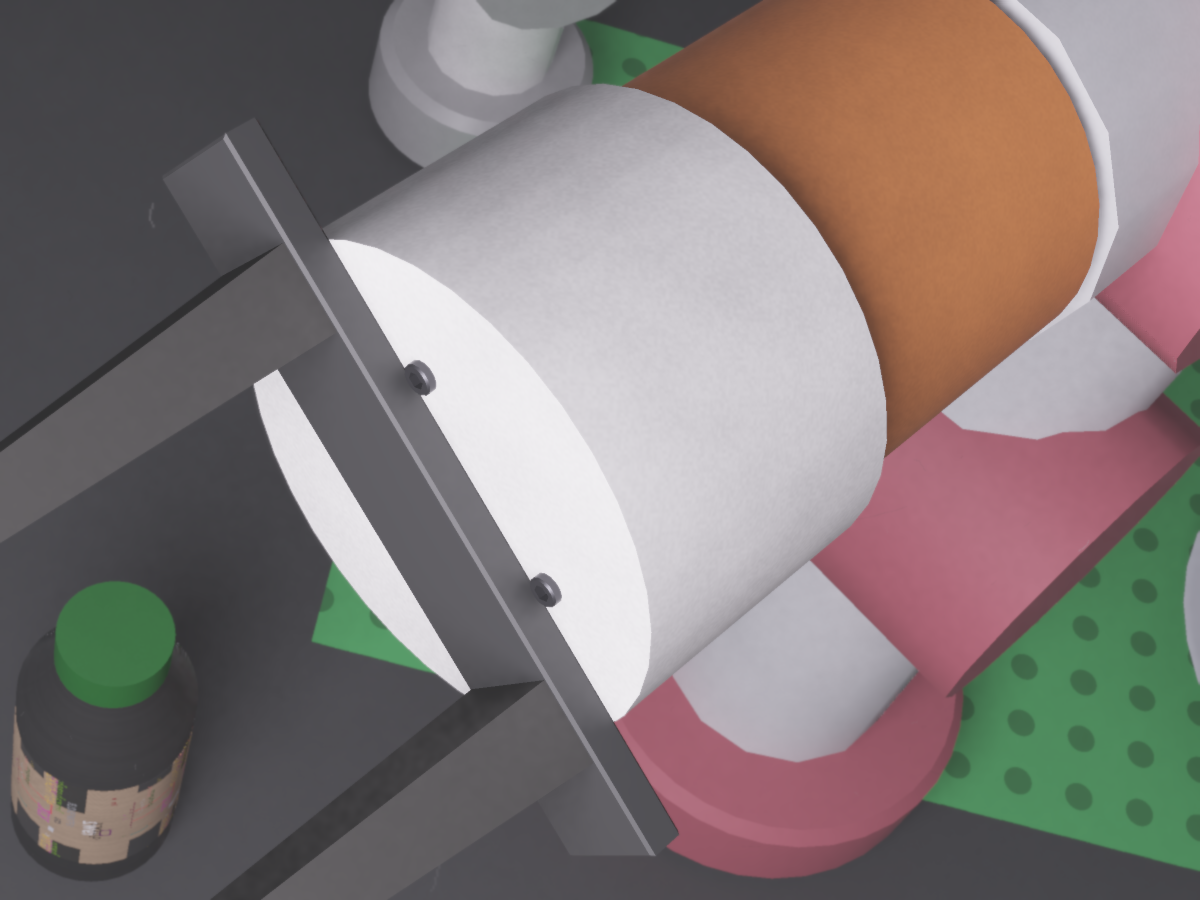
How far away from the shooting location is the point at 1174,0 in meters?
0.359

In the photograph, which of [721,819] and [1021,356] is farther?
[721,819]

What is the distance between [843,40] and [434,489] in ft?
0.315

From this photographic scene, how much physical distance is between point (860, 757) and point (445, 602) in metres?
0.399

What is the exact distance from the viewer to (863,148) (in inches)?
12.62

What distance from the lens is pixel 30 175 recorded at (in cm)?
77.2

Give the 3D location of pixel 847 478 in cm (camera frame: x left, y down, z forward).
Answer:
(-3.5, 0.4, 31.4)

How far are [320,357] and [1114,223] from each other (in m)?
0.133

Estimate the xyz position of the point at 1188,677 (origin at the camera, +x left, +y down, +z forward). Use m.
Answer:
(-0.208, 0.081, 0.781)

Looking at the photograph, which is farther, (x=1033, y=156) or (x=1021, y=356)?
(x=1021, y=356)

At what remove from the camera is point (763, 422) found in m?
0.296

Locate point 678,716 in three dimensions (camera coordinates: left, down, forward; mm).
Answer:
(-24, 83, 683)

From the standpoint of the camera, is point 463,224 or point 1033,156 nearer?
point 463,224

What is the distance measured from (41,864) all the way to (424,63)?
0.317m

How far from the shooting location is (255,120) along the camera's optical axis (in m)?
0.293

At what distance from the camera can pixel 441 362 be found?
29.3 cm

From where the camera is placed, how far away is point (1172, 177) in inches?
14.24

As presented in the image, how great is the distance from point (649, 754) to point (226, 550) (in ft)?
0.507

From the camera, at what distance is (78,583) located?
69.7 cm

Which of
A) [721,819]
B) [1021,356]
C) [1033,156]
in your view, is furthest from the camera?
[721,819]

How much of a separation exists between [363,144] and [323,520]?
1.614ft

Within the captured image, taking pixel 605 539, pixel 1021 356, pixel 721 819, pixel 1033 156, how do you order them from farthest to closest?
pixel 721 819 > pixel 1021 356 > pixel 1033 156 > pixel 605 539

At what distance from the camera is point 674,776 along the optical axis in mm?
672
